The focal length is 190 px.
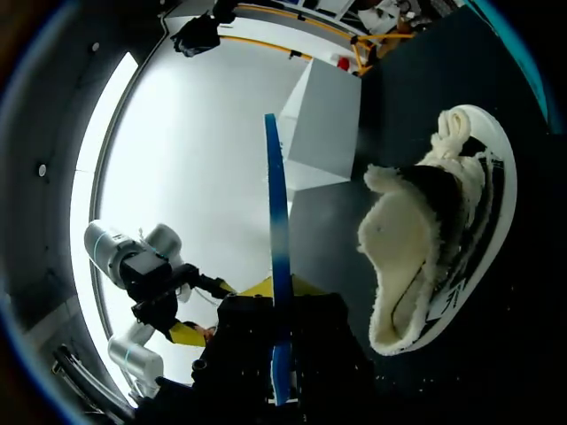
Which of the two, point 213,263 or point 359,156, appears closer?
point 359,156

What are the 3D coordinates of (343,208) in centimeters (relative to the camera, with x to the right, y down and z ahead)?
(12.4, -0.3, 37.6)

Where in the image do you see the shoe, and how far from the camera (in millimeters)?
(434, 240), 68 millimeters

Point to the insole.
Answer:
(276, 257)

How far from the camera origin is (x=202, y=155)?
1.447 metres

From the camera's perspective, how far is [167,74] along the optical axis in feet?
4.208

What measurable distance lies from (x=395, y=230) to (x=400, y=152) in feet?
0.543

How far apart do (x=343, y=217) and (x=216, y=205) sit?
4.358 ft

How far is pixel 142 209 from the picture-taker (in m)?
1.356

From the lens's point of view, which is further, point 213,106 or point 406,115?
point 213,106

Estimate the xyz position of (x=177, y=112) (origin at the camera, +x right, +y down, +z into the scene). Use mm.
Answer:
(-980, -904, 1357)

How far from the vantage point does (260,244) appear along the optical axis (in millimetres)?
1607

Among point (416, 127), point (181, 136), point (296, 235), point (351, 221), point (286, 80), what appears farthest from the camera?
point (286, 80)

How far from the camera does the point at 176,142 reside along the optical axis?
4.547 ft

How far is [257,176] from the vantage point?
156.2 cm

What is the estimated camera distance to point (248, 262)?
159.3 cm

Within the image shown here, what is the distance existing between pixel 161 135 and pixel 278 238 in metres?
1.811

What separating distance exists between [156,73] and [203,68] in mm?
576

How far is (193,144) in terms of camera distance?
1.421 m
